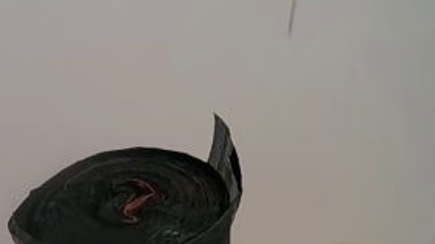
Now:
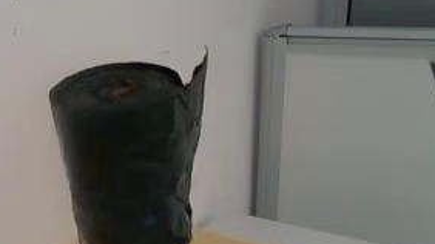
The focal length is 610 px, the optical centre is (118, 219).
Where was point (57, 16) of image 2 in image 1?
[319, 52]
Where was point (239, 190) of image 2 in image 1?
out of view
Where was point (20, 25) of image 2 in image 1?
[288, 59]
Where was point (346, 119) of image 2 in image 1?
out of view
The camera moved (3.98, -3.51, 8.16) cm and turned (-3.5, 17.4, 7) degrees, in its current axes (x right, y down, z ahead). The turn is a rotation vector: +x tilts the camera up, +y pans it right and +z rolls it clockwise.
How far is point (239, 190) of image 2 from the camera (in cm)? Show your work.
Match in image 1: out of view, so can't triangulate
Estimated depth ≈ 94.6 cm
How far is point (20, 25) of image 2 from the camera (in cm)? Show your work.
Match in image 1: (288, 59)
Lens distortion: small
Corrected for the turn = (288, 59) rotated by (3.5, -17.4, -7) degrees = (78, 16)
Disparity in x = 78 − 20 = 58 px
Pixels from centre = 78 − 118 = -40 px
Depth = (focal length × move right − pixels from centre × move ahead) / disparity = (610 × 3.98 − (-40) × 8.16) / 58 = (2427.8 − (-326.4)) / 58 = 2754.2 / 58 = 47.5 cm
